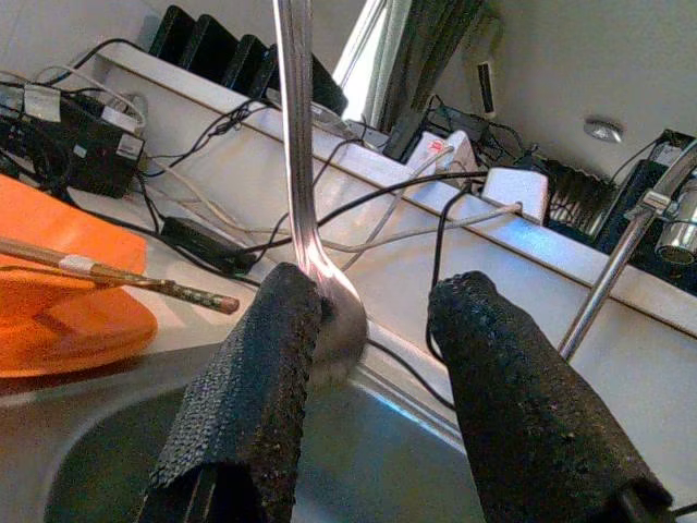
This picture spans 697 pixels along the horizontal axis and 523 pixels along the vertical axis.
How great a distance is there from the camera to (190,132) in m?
0.732

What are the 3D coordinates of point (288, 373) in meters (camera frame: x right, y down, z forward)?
(-0.010, 0.018, 0.069)

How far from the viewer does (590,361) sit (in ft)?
1.606

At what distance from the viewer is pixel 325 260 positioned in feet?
0.397

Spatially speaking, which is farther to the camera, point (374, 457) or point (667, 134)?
point (667, 134)

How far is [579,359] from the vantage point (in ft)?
1.619

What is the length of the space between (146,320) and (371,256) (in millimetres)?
316

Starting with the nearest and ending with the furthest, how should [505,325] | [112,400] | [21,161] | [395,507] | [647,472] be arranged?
[647,472]
[505,325]
[112,400]
[395,507]
[21,161]

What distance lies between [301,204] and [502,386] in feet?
0.233

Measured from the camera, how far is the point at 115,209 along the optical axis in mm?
646

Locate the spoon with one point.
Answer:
[297, 165]

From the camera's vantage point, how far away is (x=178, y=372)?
32.3cm

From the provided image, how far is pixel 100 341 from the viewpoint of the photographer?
28.5 centimetres

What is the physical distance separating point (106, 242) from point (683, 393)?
57.2cm

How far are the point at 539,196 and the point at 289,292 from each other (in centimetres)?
45.6

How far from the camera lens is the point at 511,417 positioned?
0.068 meters

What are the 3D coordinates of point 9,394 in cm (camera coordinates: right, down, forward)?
(-17.3, 7.0, 21.9)

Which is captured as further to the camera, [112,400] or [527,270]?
[527,270]
